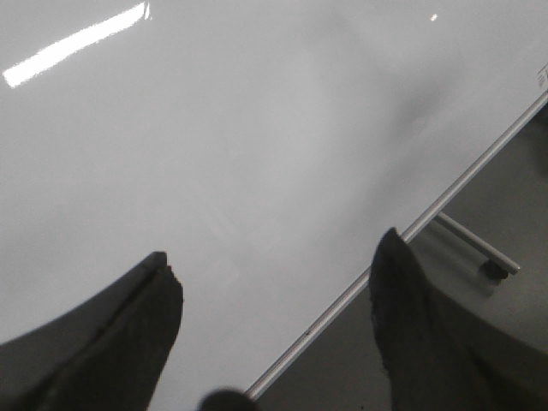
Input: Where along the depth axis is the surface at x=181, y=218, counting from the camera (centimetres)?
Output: 36.0 centimetres
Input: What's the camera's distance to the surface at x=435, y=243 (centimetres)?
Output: 128.9 centimetres
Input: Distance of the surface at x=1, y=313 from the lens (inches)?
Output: 11.7 inches
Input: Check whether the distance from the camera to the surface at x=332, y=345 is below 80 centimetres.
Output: No
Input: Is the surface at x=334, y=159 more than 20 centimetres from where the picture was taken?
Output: Yes
